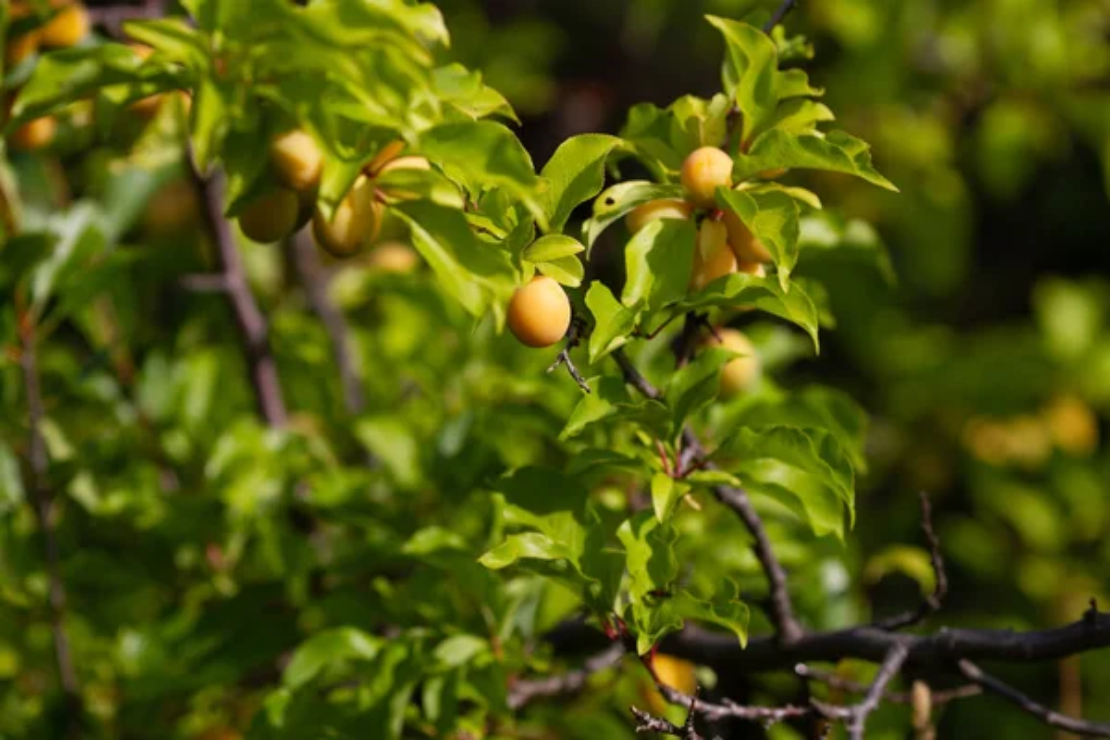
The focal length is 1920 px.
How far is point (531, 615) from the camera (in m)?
0.918
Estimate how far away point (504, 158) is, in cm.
66.5
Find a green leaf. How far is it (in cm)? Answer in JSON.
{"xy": [811, 156], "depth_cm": 71.7}
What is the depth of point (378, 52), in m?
0.654
